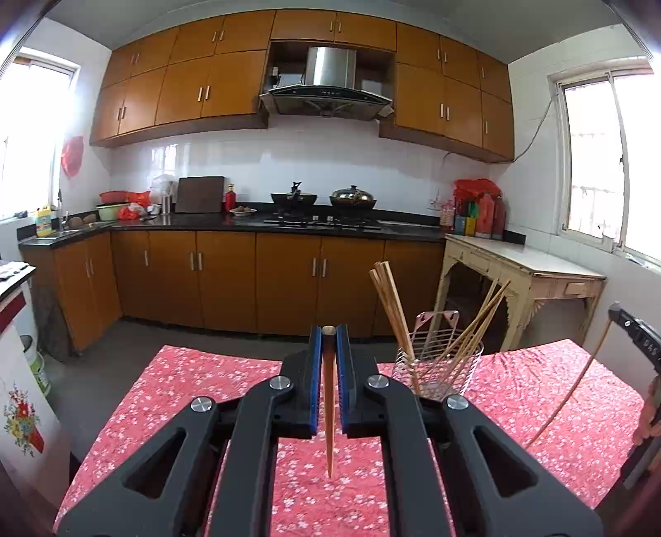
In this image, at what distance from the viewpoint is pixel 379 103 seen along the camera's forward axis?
135.0 centimetres

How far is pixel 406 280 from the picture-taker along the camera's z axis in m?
1.55

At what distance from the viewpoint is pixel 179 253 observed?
4.500 ft

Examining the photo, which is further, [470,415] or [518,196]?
[518,196]

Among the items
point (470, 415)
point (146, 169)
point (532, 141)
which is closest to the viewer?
point (470, 415)

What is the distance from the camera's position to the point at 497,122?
146.3 centimetres

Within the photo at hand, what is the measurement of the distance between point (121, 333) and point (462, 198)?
2.81 meters

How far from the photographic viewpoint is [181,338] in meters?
1.44

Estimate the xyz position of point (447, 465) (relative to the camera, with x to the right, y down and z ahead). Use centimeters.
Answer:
(3.5, 5.9, 5.3)

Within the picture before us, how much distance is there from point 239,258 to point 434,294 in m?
1.26

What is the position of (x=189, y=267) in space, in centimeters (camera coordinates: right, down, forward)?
(-86.8, -1.0, 140.3)

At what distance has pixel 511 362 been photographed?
1.609 feet

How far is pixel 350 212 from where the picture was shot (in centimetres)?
164.4

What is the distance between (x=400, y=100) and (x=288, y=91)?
73.2 centimetres

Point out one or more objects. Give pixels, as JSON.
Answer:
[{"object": "wire holder", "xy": [437, 363]}]

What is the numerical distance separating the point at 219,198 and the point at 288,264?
33.40 inches

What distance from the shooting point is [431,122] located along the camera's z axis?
4.756 feet

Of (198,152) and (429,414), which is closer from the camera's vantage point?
(429,414)
